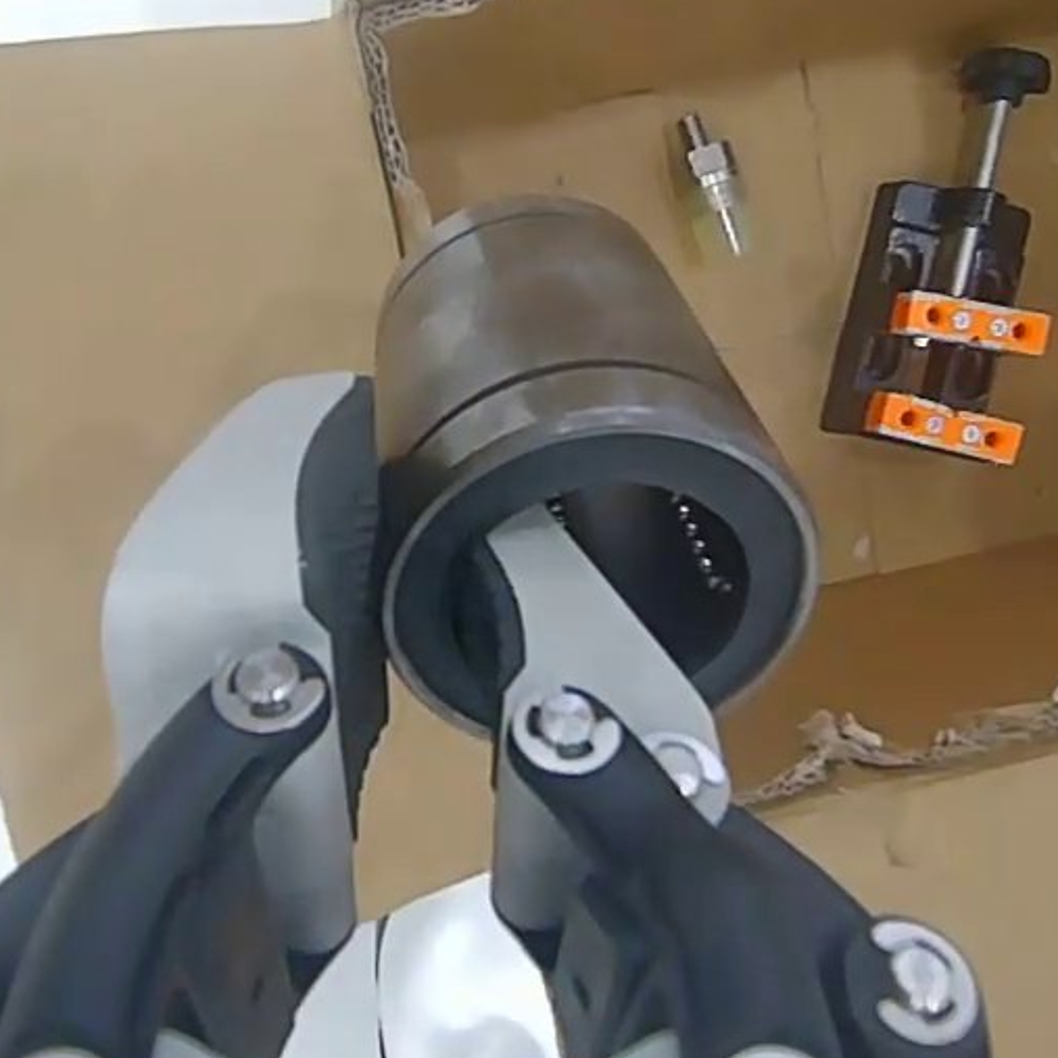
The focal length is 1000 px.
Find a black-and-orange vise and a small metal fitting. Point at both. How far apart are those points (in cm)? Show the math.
Black-and-orange vise: pixel (935, 316), depth ≈ 37.6 cm
Small metal fitting: pixel (704, 172), depth ≈ 39.1 cm
Offset across the image ≈ 10.3 cm
Depth offset = 39.1 - 37.6 = 1.5 cm
Straight-line distance = sqrt(offset across the image^2 + depth offset^2) = sqrt(10.3^2 + 1.5^2) = 10.4 cm
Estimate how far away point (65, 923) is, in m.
0.073
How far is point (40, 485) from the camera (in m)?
0.220
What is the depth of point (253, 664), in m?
0.092
